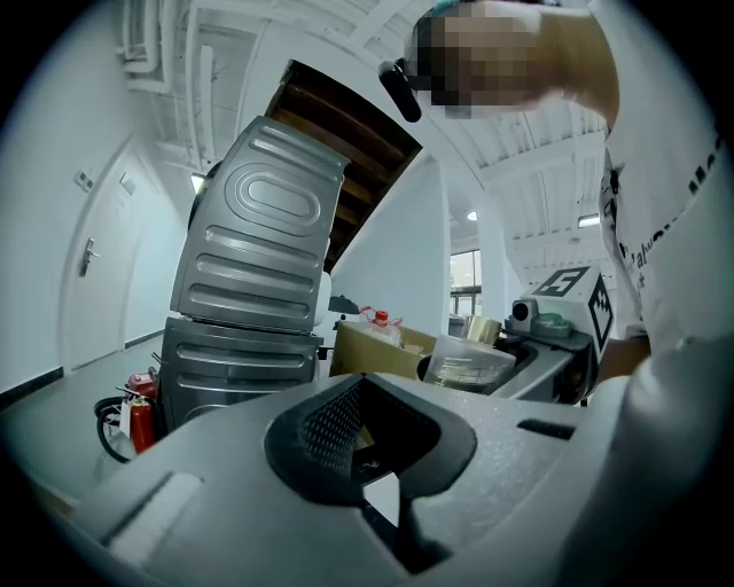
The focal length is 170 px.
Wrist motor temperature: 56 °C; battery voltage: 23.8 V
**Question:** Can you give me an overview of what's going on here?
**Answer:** This is a wide fisheye view of a white-walled indoor space with exposed pipes and beams overhead. Tall grey ribbed panels stand near the middle, with a door on the left and a person in a white printed top leaning in on the right. An open box and a clear container sit beyond the grey surface in front.

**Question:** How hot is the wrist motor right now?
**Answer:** The wrist motor is at 56 °C.

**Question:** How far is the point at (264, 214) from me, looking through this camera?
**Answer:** 20.1 in

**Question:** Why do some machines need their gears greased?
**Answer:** Grease reduces friction and wear between the gear teeth as they turn.

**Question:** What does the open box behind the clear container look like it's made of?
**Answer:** It looks like cardboard.

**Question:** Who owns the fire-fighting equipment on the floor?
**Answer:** The photo can't tell me that.

